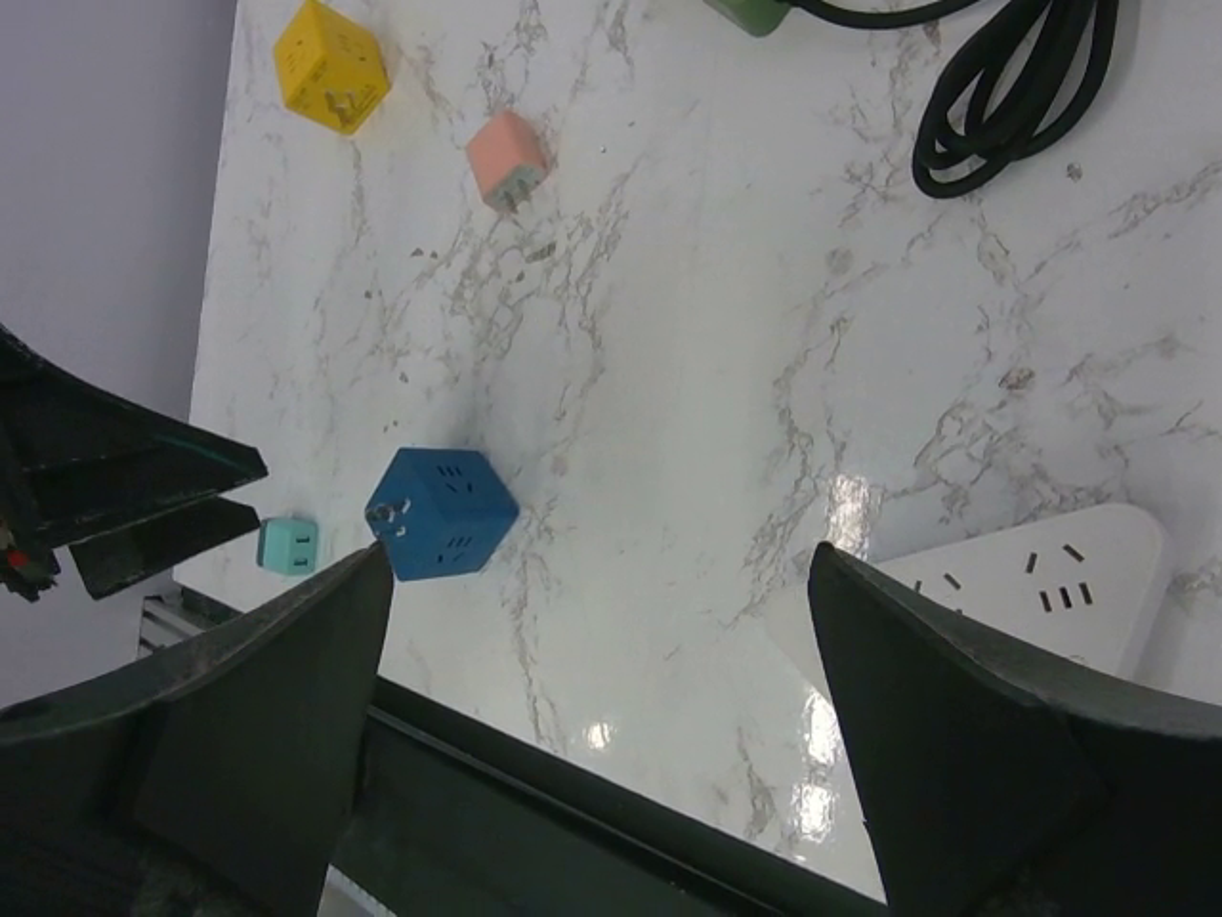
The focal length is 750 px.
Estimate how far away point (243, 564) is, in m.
0.671
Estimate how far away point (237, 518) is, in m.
0.376
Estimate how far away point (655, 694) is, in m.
0.395
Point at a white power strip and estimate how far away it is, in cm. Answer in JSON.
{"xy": [1072, 583], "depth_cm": 25.5}
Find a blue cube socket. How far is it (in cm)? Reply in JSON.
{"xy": [440, 511], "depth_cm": 42.3}
